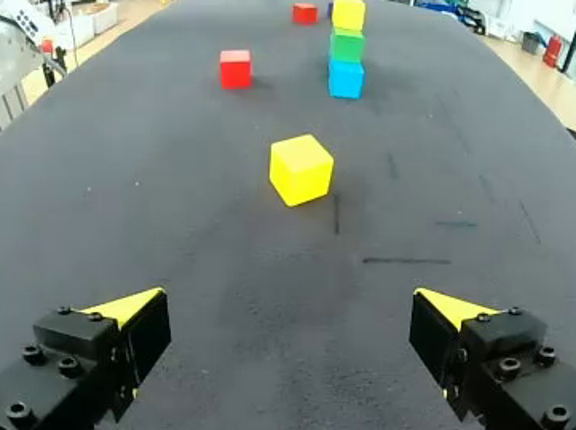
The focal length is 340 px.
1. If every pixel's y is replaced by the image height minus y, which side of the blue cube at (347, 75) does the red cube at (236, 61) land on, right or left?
Left.
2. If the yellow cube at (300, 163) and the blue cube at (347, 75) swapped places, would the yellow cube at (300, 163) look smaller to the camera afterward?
Yes.
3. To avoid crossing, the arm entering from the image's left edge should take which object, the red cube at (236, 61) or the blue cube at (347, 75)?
The red cube.
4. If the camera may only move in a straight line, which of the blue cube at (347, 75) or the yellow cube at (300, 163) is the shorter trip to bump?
The yellow cube.
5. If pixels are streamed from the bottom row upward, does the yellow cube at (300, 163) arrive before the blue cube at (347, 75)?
Yes.
